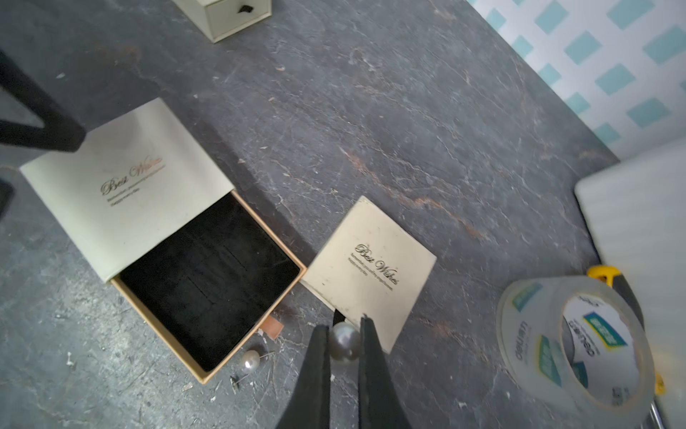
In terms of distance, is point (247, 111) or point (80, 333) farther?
point (247, 111)

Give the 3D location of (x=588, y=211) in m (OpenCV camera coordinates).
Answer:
(0.298, 0.005, 0.284)

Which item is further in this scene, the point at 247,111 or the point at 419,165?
the point at 419,165

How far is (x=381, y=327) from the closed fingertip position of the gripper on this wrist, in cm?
8.6

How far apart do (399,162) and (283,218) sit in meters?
0.136

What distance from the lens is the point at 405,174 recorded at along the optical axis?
0.842 feet

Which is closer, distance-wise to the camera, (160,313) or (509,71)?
(160,313)

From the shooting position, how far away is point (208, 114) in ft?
0.748

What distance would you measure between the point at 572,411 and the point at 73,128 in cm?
37.6

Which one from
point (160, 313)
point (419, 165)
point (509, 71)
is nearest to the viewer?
point (160, 313)

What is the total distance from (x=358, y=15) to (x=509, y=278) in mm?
345

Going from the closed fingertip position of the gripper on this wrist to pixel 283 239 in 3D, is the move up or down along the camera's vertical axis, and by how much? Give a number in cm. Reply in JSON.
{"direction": "up", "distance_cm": 2.5}

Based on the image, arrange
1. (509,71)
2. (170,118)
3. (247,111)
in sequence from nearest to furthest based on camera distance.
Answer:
(170,118)
(247,111)
(509,71)

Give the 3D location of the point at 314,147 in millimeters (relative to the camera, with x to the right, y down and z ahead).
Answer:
(-23, -57, 242)

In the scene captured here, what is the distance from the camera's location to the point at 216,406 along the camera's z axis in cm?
16.6

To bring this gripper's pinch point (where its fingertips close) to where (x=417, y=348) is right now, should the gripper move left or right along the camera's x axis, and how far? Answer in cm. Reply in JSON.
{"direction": "right", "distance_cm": 6.8}

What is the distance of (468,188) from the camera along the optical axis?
0.270m

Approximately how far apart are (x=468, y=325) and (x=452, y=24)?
1.246 feet

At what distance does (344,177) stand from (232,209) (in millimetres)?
108

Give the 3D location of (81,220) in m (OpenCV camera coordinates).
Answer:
(-0.160, 0.007, 0.150)

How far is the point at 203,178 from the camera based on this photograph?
0.174 m

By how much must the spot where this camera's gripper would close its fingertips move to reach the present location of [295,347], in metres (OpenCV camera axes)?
(-0.034, 0.050, 0.092)

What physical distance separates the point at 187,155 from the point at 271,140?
78mm

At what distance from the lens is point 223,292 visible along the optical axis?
0.171m

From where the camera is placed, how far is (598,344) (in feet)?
0.721

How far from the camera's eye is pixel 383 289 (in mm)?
179

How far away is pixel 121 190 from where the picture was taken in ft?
0.525
